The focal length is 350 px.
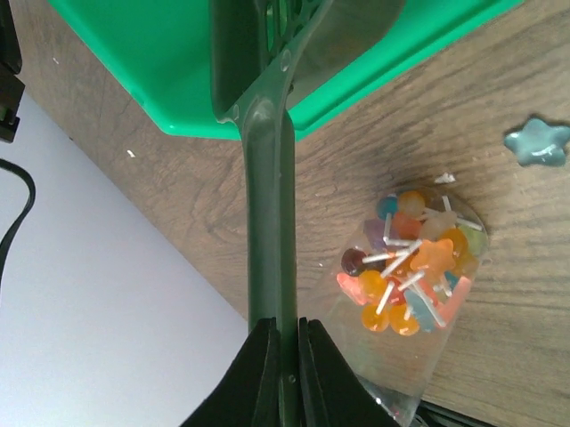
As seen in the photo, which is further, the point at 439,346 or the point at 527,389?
the point at 527,389

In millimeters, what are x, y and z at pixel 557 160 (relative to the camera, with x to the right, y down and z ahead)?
(105, -20, 131)

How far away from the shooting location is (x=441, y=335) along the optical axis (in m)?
0.157

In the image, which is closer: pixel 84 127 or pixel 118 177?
pixel 84 127

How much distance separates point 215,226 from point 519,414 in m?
0.340

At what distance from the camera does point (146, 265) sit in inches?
25.37

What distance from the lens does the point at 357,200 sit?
8.80 inches

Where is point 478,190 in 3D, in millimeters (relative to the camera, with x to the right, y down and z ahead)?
(92, -11, 163)

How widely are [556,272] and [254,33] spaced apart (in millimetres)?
176

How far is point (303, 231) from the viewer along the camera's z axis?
0.967ft

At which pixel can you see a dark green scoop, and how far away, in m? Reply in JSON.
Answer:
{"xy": [268, 223], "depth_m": 0.086}

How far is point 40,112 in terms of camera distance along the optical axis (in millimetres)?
590

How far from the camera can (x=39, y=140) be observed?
585 millimetres

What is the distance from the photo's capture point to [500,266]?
0.186 m

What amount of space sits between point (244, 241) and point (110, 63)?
0.918 ft

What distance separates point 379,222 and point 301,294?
0.762ft

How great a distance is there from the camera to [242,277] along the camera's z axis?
1.619 feet

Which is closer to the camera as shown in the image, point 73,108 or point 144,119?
point 144,119
